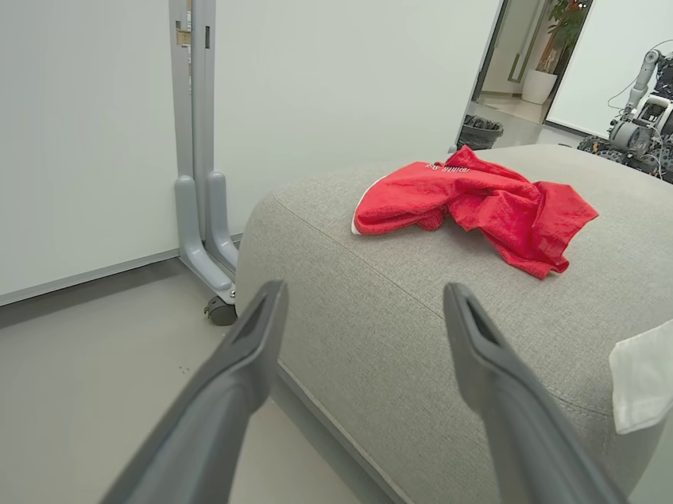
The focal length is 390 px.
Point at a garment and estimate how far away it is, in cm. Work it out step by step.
Pixel: (528, 215)
Opposite edges: (377, 181), (577, 230)
Apparent span = sqrt((577 - 377)^2 + (230 - 181)^2) = 206 px
Actual span ≈ 22.2 cm
Distance from the camera = focal length * actual span / apparent span = 390 * 22.2 / 206 = 42.0 cm
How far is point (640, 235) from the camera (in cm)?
59.0
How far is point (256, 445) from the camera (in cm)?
58.0
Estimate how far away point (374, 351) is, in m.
0.411
